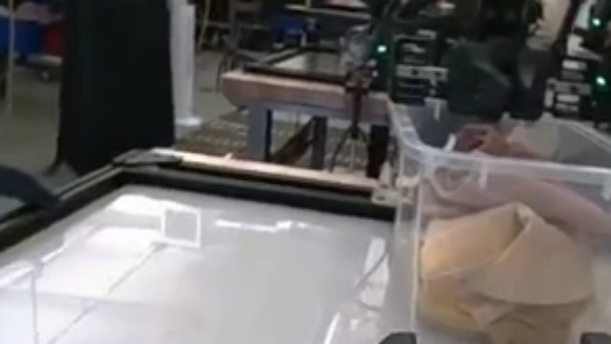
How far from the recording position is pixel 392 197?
77.8cm

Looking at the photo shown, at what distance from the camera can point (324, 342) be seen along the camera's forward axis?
1.586ft

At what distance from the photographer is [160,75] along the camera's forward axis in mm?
3732

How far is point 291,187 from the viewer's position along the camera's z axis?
0.828 metres

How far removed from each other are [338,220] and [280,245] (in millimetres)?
103

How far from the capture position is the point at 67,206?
0.712 m

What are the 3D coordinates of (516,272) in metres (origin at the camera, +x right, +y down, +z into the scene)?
(0.152, 0.072, 0.464)

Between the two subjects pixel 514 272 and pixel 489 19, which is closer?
pixel 514 272

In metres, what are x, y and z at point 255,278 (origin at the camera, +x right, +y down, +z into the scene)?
(-0.040, 0.092, 0.587)

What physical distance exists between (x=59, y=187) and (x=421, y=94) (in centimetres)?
39.0

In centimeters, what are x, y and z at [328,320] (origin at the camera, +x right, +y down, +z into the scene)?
(1.8, 11.5, 52.0)

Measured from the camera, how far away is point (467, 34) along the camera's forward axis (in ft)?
1.899

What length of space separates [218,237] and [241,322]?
17.5 centimetres

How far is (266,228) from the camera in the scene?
0.710m

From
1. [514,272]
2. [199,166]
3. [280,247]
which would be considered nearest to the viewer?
[514,272]

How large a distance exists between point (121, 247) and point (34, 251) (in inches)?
2.64

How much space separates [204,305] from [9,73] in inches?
199.08

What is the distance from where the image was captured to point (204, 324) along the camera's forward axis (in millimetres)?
505

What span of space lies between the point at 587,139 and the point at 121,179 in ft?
1.689

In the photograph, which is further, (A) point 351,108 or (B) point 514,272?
(A) point 351,108

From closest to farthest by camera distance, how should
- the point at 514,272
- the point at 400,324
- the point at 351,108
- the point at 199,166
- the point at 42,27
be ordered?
the point at 514,272 → the point at 400,324 → the point at 199,166 → the point at 351,108 → the point at 42,27

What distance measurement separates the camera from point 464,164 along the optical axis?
0.446m

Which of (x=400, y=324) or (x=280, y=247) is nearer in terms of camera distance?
(x=400, y=324)
